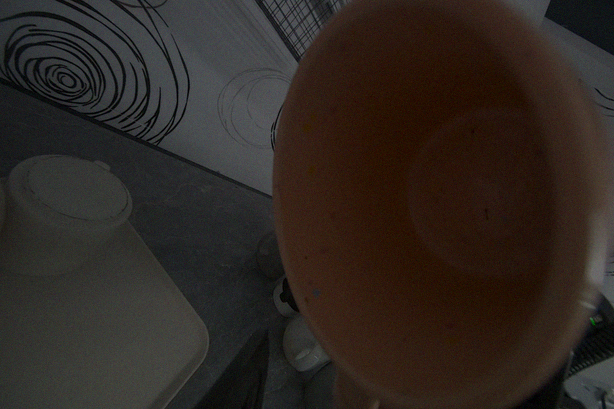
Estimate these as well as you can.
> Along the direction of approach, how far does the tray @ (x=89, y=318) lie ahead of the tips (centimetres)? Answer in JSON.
{"answer_cm": 10.4}
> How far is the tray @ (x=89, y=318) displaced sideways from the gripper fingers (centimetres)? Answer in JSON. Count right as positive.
{"right_cm": -24.0}
